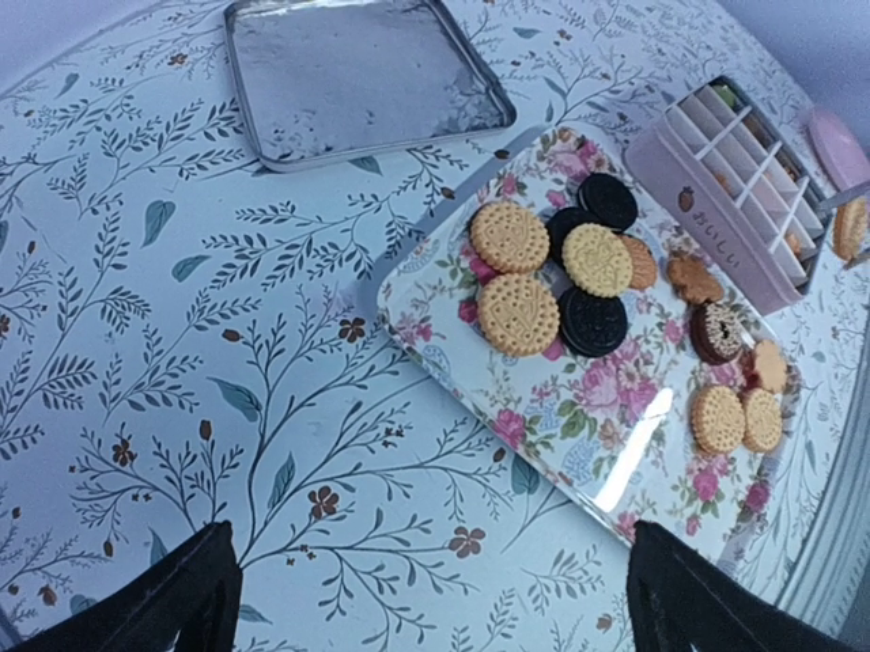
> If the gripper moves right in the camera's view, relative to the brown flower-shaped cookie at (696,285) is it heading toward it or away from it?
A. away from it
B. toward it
B. toward it
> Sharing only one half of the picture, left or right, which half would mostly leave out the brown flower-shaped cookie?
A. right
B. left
B. left
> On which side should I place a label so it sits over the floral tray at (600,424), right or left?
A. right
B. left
A. right
